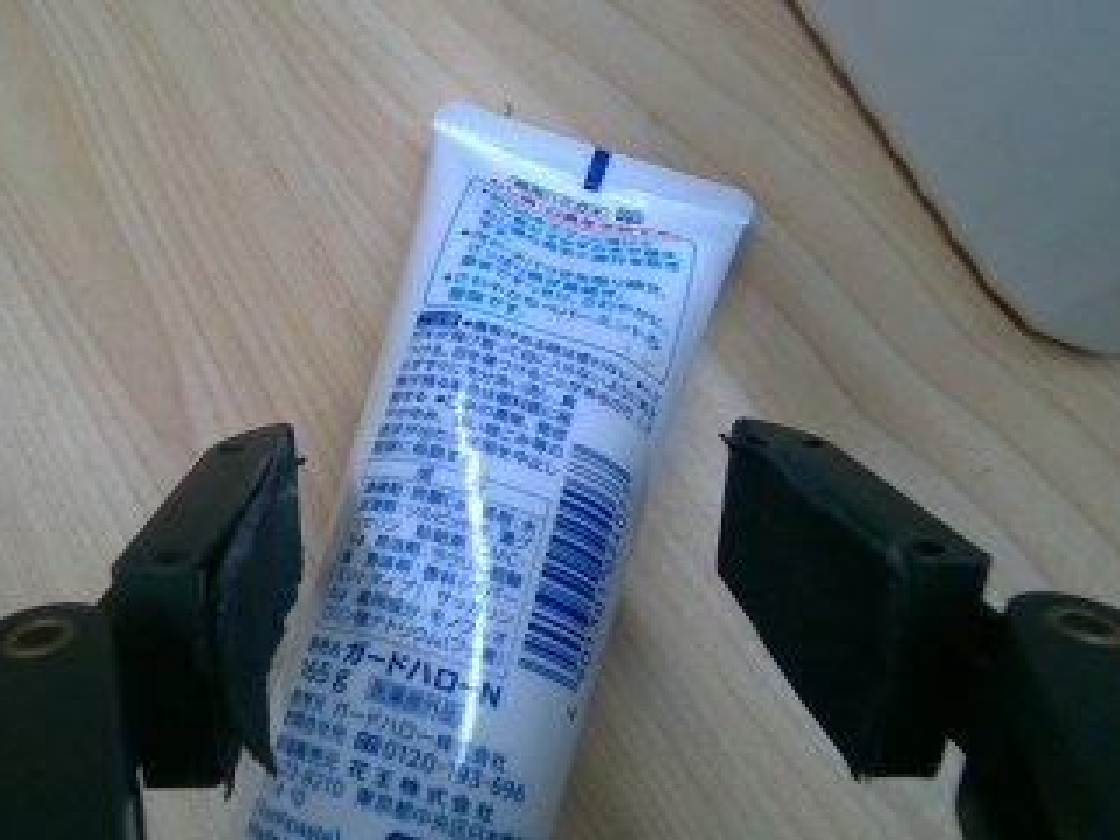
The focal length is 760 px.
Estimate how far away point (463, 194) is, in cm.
13.2
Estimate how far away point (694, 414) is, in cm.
13.9
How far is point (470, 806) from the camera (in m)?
0.09
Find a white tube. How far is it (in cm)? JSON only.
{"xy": [523, 456], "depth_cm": 10.6}
